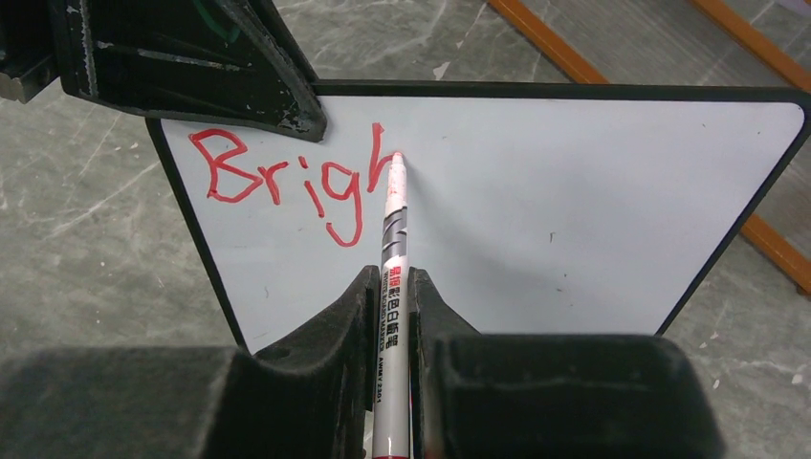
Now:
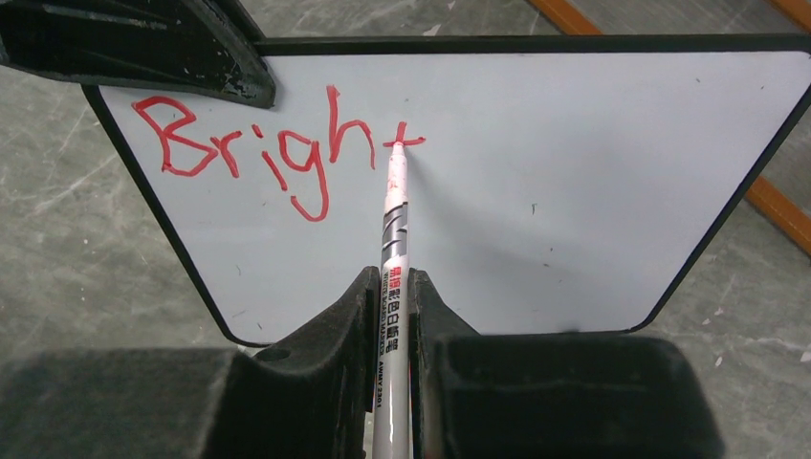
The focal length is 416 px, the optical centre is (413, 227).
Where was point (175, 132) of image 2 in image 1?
[225, 161]
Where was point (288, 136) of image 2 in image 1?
[331, 167]
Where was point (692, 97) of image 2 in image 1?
[697, 138]
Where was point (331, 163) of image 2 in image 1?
[368, 192]
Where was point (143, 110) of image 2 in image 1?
[199, 141]
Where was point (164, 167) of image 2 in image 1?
[210, 194]
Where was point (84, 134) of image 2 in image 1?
[105, 158]
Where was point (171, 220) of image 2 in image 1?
[208, 244]
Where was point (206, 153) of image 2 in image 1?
[251, 181]
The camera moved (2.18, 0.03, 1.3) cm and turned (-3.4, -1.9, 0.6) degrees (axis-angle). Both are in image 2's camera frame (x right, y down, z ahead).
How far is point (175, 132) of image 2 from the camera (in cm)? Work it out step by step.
Match in image 1: (225, 161)
Lens distortion: small
Without the rotation = (225, 161) rotated by (3.4, 1.9, -0.6) degrees = (239, 138)
Disparity in x = 239 - 175 = 64 px
Pixels from centre = 239 - 413 = -174 px
Depth = (focal length · move right - pixels from centre · move ahead) / disparity = (416 · 2.18 - (-174) · 1.3) / 64 = (906.88 - (-226.2)) / 64 = 1133.08 / 64 = 17.7 cm
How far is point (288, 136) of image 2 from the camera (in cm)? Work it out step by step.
Match in image 1: (331, 167)
Lens distortion: small
Without the rotation = (331, 167) rotated by (3.4, 1.9, -0.6) degrees = (344, 143)
Disparity in x = 344 - 288 = 56 px
Pixels from centre = 344 - 413 = -69 px
Depth = (focal length · move right - pixels from centre · move ahead) / disparity = (416 · 2.18 - (-69) · 1.3) / 56 = (906.88 - (-89.7)) / 56 = 996.58 / 56 = 17.8 cm
